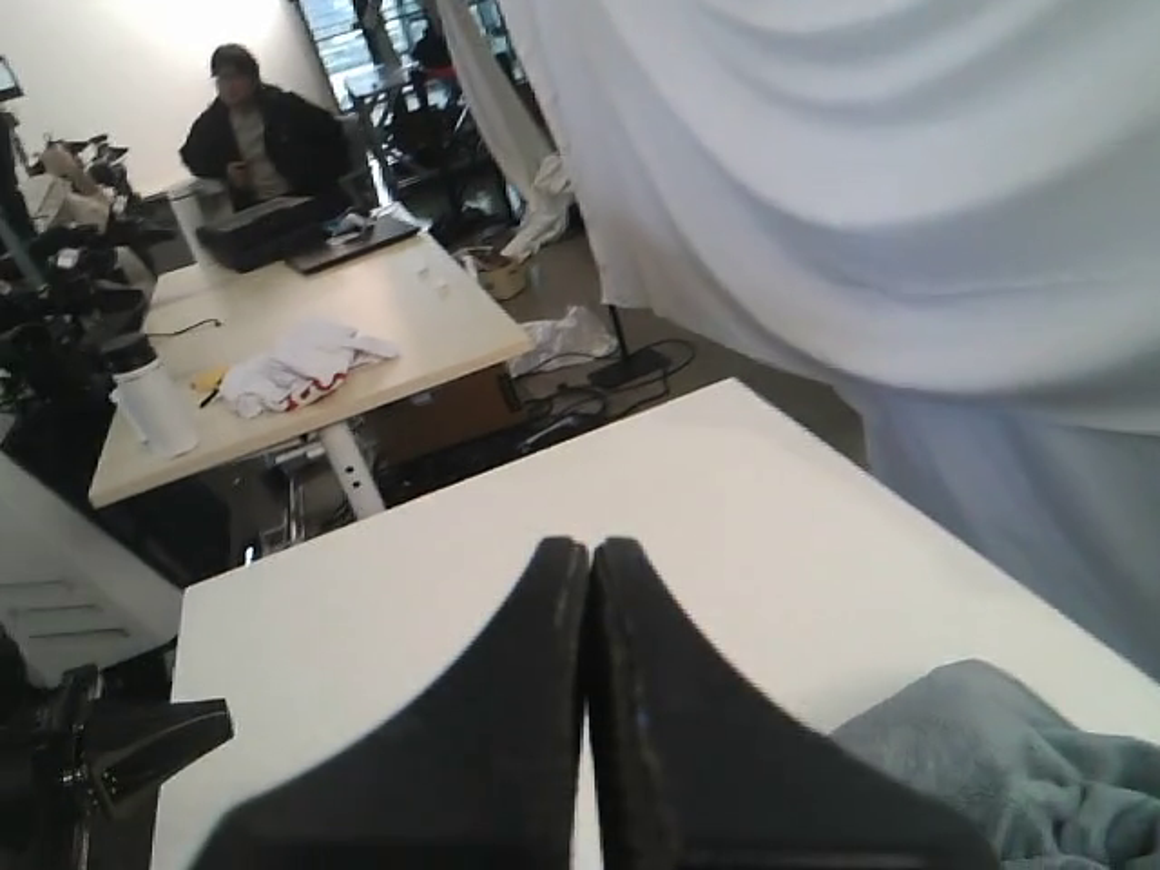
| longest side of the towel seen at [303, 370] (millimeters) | 255 |
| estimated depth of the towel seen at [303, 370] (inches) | 56.5 |
